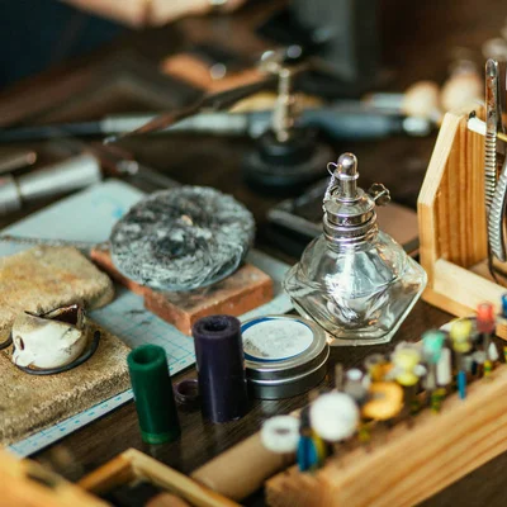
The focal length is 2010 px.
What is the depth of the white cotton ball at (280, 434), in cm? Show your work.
Endpoints: (259, 434), (300, 434)
Actual size ≈ 2.1 cm
Apparent size = 300 - 259 = 41 px
Distance = focal length * actual size / apparent size = 2010 * 2.1 / 41 = 103.0 cm
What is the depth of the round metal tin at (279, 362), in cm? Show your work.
Endpoints: (242, 354), (329, 354)
Actual size ≈ 5.0 cm
Apparent size = 329 - 242 = 87 px
Distance = focal length * actual size / apparent size = 2010 * 5.0 / 87 = 115.5 cm
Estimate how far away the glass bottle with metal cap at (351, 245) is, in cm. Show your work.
Endpoints: (352, 153), (352, 345)
Actual size ≈ 11.4 cm
Apparent size = 345 - 153 = 192 px
Distance = focal length * actual size / apparent size = 2010 * 11.4 / 192 = 119.3 cm
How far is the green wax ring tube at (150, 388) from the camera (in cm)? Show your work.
Endpoints: (144, 344), (162, 444)
Actual size ≈ 5.6 cm
Apparent size = sqrt((162 - 144)^2 + (444 - 344)^2) = 102 px
Distance = focal length * actual size / apparent size = 2010 * 5.6 / 102 = 110.4 cm
